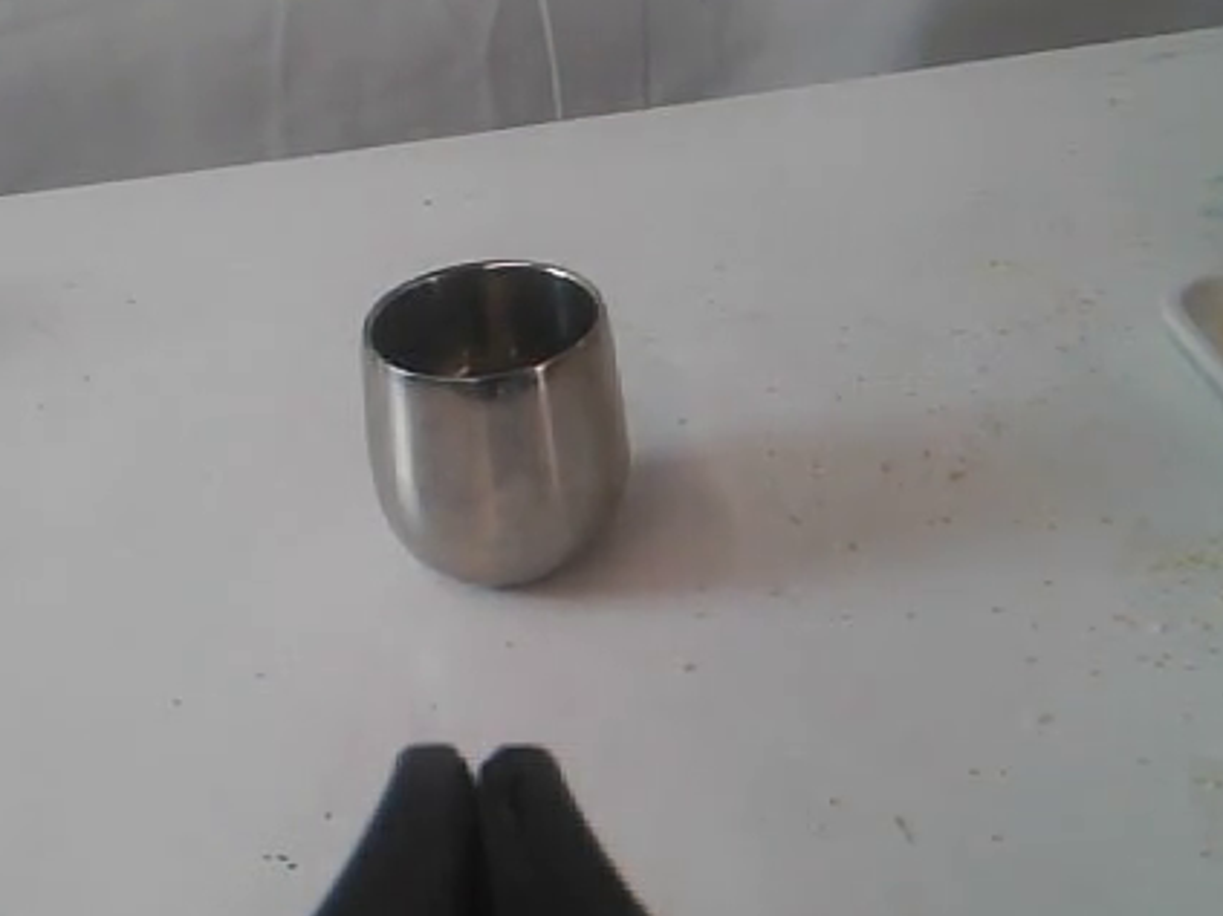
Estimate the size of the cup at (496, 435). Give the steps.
Physical span ≈ 9.5 cm
Edge pixels: (475, 265), (516, 589)
Span in the image = √((516 − 475)² + (589 − 265)²) = 327 px
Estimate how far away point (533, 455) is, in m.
0.37
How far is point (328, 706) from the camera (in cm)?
36.6
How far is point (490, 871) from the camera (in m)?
0.09
